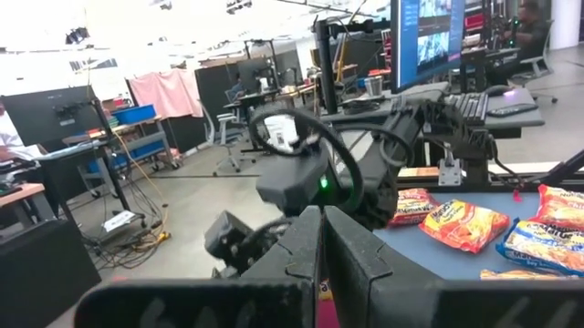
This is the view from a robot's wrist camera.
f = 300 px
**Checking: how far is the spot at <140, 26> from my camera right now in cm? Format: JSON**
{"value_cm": 515}

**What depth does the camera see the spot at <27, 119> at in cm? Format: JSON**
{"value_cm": 251}

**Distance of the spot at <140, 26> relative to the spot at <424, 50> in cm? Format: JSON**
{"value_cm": 556}

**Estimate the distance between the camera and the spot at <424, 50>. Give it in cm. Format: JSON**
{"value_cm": 109}

